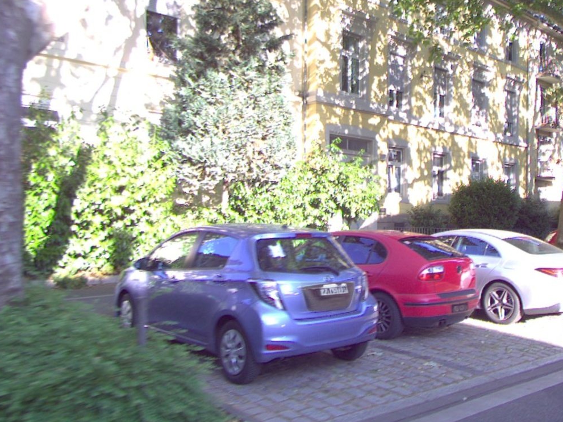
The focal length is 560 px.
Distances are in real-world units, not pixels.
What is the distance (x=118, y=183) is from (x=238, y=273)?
7680 millimetres

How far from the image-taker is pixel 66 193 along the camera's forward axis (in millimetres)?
12008

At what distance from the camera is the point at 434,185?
84.4ft

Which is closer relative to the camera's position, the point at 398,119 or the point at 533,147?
the point at 398,119

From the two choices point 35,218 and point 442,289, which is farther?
point 35,218

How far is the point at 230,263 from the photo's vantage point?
5.68m

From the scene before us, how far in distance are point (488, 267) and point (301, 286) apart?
4.59 metres

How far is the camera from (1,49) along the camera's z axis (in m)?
4.42

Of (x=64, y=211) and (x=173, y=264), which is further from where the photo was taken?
(x=64, y=211)

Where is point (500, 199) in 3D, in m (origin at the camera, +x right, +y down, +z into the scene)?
(8.76, -0.45, 21.93)

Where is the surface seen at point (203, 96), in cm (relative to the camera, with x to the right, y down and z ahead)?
(-184, -264, 1377)

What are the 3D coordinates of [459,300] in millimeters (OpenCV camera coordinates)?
(2394, 1159, 7381)

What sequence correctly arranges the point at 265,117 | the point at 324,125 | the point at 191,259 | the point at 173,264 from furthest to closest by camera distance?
the point at 324,125 → the point at 265,117 → the point at 173,264 → the point at 191,259

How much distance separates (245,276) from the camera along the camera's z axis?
5470 millimetres

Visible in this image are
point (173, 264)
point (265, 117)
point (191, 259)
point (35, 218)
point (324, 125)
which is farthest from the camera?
point (324, 125)

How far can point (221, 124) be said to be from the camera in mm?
13791

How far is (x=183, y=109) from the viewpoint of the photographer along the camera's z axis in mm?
14346

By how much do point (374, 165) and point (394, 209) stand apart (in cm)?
595

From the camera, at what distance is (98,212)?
1232 cm

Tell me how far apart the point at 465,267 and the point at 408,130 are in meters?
17.4

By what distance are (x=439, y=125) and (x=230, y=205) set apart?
13695 millimetres

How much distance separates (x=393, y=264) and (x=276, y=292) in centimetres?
256

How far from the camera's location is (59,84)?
1536cm
